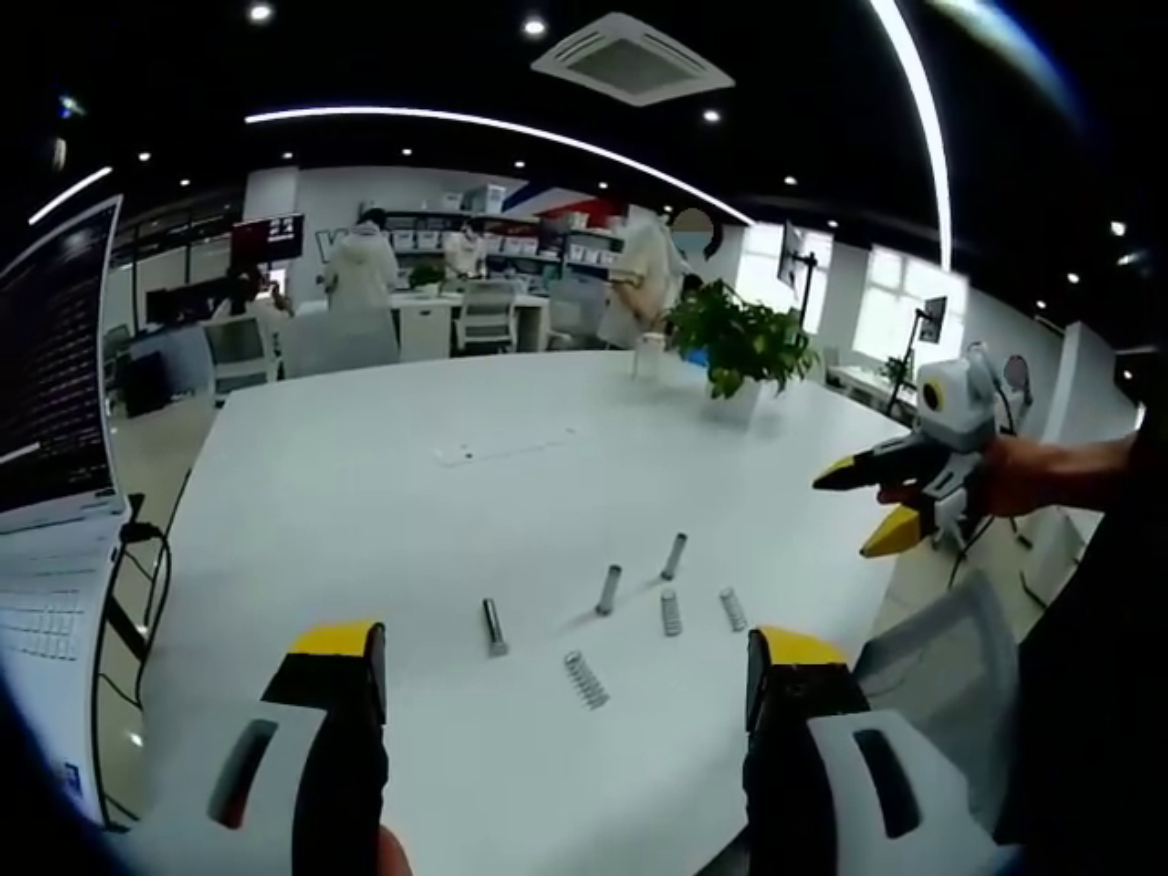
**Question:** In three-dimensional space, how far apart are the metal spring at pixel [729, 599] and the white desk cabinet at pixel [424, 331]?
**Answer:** 290 centimeters

